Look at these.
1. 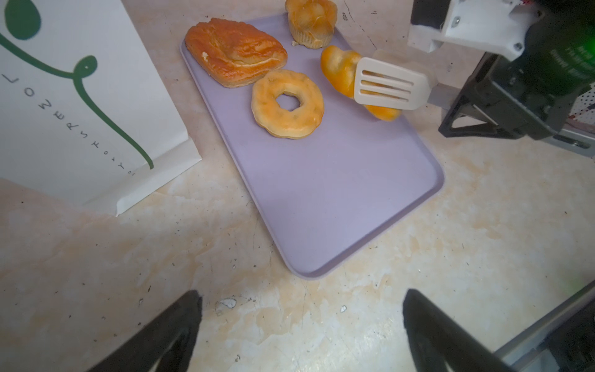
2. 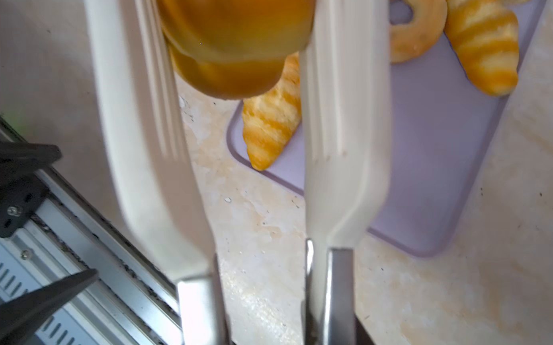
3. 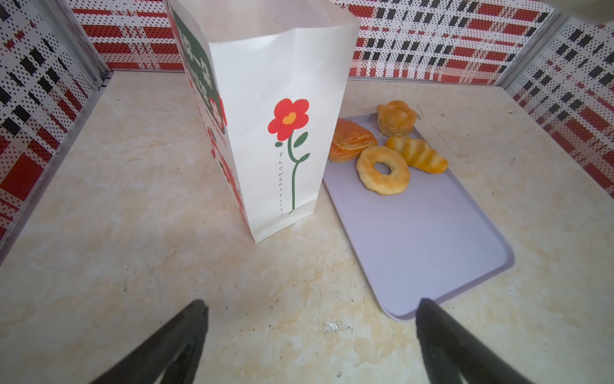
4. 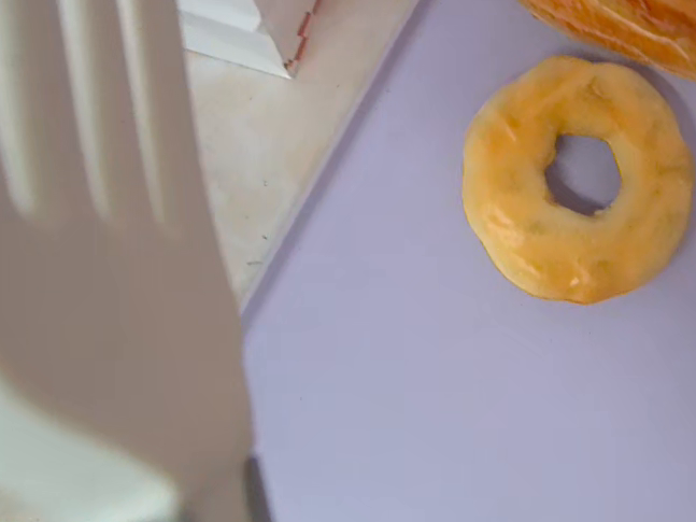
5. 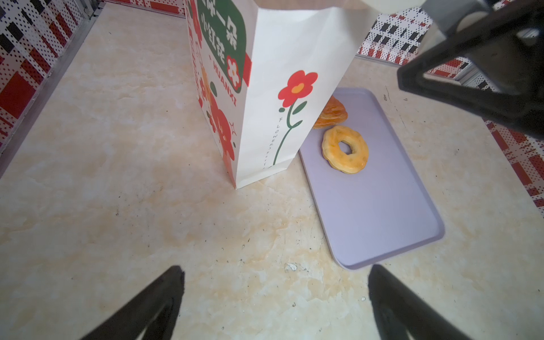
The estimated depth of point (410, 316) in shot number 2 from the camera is 29.2 cm.
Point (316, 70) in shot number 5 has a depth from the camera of 16.9 cm.
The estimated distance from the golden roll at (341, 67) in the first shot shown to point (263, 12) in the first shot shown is 22.4 cm.
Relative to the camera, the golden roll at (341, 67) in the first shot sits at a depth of 27.3 cm.
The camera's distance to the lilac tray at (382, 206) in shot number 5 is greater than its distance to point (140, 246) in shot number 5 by 11.8 cm.
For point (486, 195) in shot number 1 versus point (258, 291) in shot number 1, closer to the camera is point (258, 291) in shot number 1.
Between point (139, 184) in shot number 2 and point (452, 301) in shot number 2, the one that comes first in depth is point (139, 184) in shot number 2.
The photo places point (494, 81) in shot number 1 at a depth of 15.6 cm.
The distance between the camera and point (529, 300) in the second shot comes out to 28.7 cm.
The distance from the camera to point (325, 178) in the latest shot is 38.3 cm.
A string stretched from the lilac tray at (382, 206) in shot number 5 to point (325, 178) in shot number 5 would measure 12.8 cm.
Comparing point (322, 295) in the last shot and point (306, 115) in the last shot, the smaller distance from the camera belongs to point (306, 115) in the last shot.
